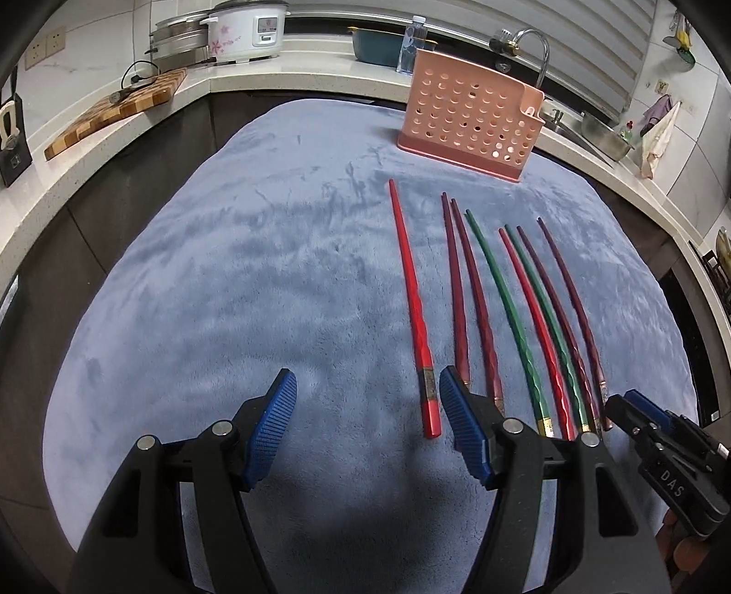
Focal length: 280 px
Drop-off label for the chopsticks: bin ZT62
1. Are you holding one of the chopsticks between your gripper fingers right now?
No, none is held.
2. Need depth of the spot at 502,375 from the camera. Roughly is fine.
159 mm or so.
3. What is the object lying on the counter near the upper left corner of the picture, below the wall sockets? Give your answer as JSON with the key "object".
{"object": "striped wooden cutting board"}
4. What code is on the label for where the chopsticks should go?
ZT62
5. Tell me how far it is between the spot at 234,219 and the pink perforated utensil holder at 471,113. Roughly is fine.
Estimated: 297 mm.
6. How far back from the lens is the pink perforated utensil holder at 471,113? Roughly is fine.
About 277 mm.
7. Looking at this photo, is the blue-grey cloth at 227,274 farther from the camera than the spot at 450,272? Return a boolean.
false
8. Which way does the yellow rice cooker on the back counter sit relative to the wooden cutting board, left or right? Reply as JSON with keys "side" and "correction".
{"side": "right", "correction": "the rice cooker is white, not yellow"}
